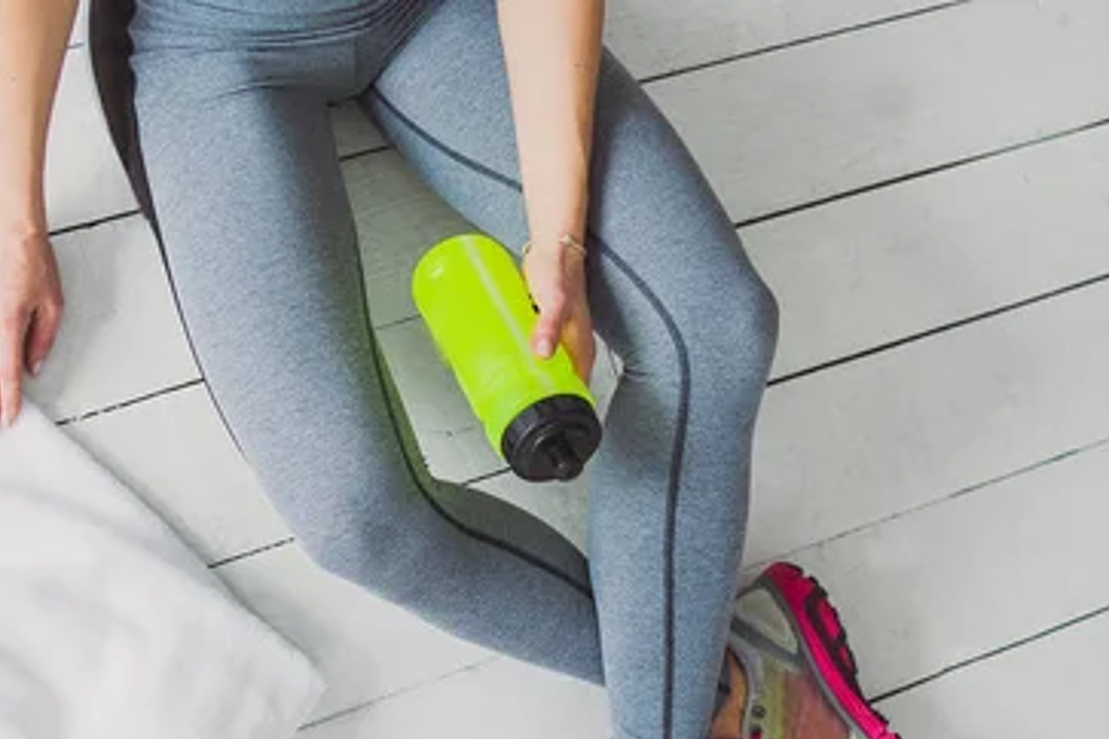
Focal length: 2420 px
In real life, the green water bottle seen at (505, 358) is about eighteen centimetres long.
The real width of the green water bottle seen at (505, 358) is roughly seven centimetres.
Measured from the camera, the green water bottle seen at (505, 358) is one hundred sixty centimetres away.
